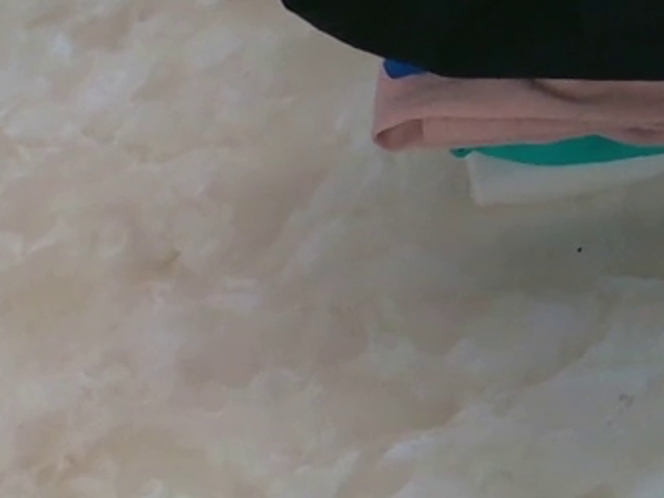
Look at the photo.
Query: closest to cam between the pink t-shirt at column 536, row 116 and point column 235, row 0?
Result: pink t-shirt at column 536, row 116
Query: How far does the pink t-shirt at column 536, row 116 sit from point column 351, row 289 (m)?
Result: 0.086
Query: Depth order question: does point column 459, row 383 come after point column 143, row 85 going away from the camera? True or false?
Result: false
Query: Estimate the distance between the camera and point column 543, row 181. I need it in m.
Result: 0.247
Query: Checking: how far is point column 351, row 289 from my camera right now (m)?
Result: 0.263
Query: Out of point column 326, row 293 and point column 503, row 45, which one is the farther away?
Result: point column 326, row 293
